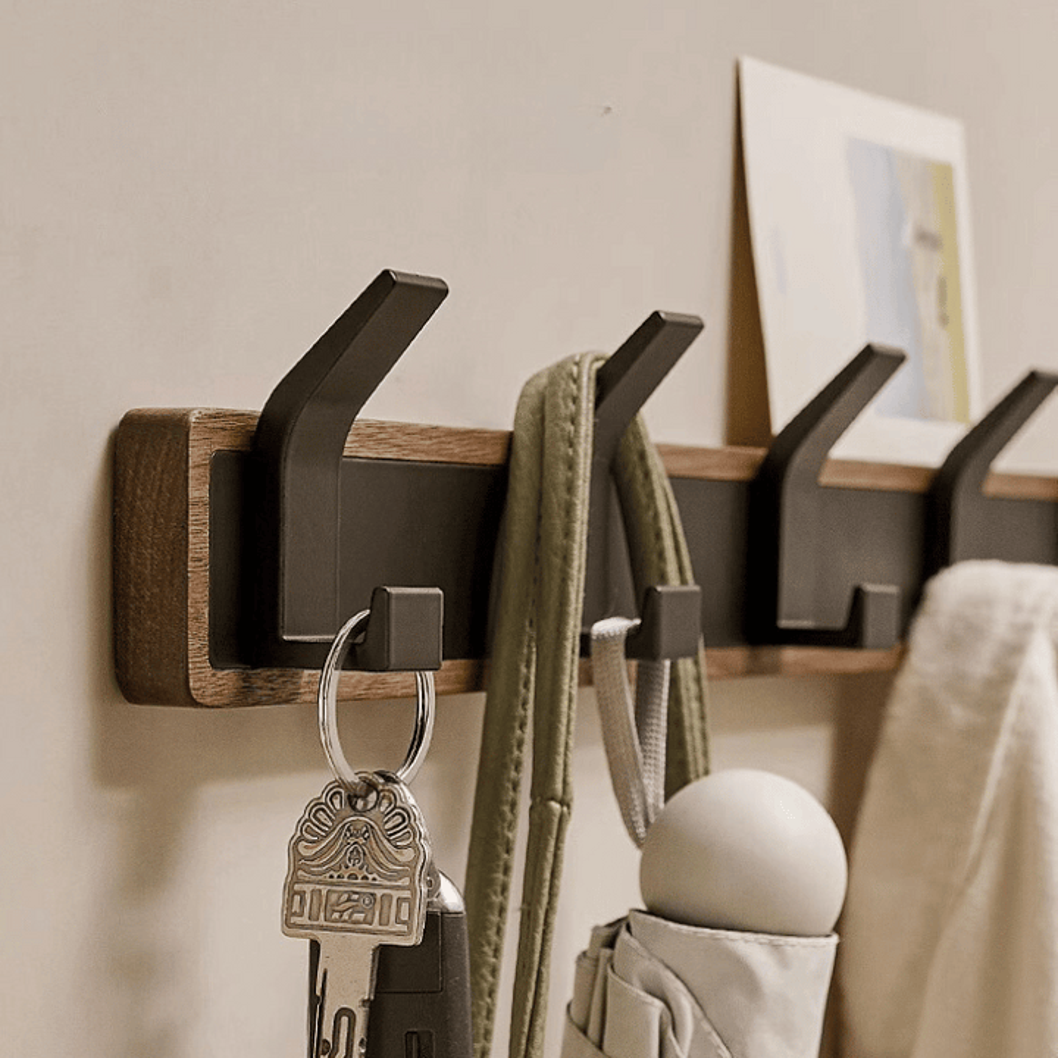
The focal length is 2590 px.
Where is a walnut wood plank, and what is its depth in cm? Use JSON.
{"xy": [187, 556], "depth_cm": 52.2}
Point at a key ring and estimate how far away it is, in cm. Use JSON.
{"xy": [332, 710], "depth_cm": 52.1}
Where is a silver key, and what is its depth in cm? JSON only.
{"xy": [354, 898], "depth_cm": 50.9}
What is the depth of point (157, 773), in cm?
54.7
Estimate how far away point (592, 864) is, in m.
0.663
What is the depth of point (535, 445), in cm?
58.7
